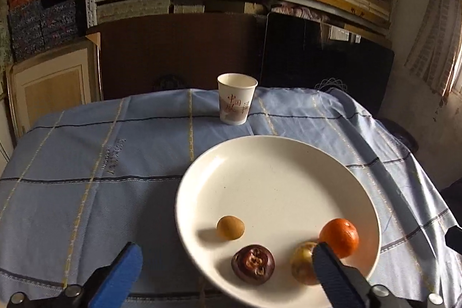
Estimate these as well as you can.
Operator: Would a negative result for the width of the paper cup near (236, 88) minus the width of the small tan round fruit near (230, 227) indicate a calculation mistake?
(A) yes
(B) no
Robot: (A) yes
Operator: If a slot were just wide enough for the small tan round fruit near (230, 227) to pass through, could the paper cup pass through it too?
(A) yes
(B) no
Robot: (B) no
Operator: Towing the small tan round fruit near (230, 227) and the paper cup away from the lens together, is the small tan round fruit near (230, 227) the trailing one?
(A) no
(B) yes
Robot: (B) yes
